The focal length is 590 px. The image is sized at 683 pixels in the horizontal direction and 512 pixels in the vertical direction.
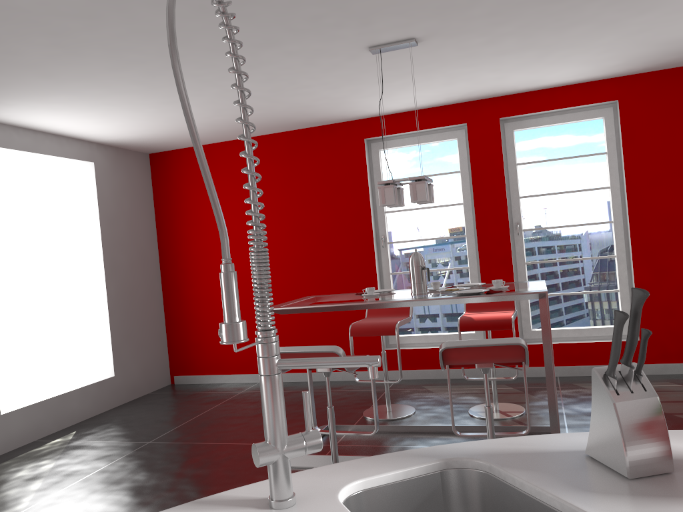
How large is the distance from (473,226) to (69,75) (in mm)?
3669

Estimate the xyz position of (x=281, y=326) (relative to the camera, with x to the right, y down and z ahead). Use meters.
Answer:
(-0.63, 0.74, 6.21)

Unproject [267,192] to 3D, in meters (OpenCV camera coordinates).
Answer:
(-0.78, -0.67, 6.20)

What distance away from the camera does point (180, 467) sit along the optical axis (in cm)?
388

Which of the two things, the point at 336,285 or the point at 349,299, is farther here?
the point at 336,285

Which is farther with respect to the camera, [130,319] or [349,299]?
[130,319]

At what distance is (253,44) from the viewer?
3.55m

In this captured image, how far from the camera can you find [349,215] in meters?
5.93

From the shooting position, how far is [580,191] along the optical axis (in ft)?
17.6

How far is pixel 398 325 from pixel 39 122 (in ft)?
11.0

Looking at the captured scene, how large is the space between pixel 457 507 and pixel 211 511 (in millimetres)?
489

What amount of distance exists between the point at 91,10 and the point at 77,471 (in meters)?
2.92

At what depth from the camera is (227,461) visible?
12.9 feet

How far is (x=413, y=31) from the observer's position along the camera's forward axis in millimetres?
3571

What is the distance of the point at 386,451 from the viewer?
382 cm

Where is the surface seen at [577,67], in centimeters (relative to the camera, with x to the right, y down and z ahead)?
(188, -150, 472)

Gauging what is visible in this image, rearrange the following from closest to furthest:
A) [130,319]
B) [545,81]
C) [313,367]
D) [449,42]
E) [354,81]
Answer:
1. [313,367]
2. [449,42]
3. [354,81]
4. [545,81]
5. [130,319]

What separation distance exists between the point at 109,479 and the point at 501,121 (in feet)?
14.5

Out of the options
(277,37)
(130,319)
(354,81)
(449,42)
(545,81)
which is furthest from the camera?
(130,319)

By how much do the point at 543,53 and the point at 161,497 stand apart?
388 centimetres

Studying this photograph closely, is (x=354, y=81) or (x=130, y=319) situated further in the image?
(x=130, y=319)

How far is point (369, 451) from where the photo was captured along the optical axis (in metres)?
3.86

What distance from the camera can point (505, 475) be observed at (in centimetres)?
111
